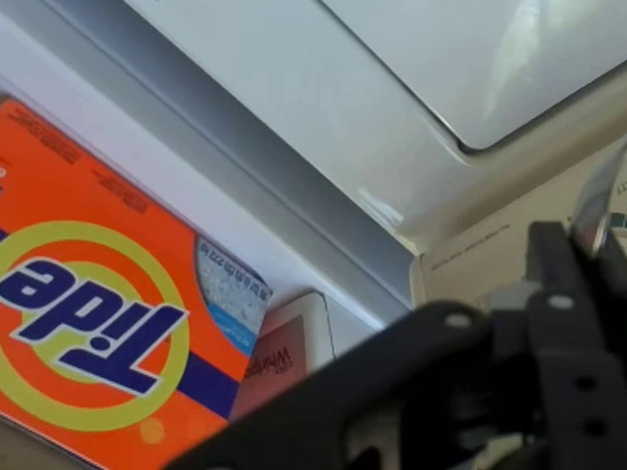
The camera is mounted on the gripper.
Depth-wise, the point at x=147, y=61 or the point at x=96, y=462: which comes first?

The point at x=96, y=462.

Depth-wise, the point at x=180, y=68 or the point at x=381, y=70: which comes first?

The point at x=381, y=70.

I need to know if the point at x=160, y=396 is closer than 70cm to the camera.

Yep.

What's the length of the vector from the point at x=147, y=61 to the Tide box at pixel x=80, y=310?

16.9cm.

In the actual world, the point at x=180, y=68 is how far from the point at x=138, y=30?

3.5cm.

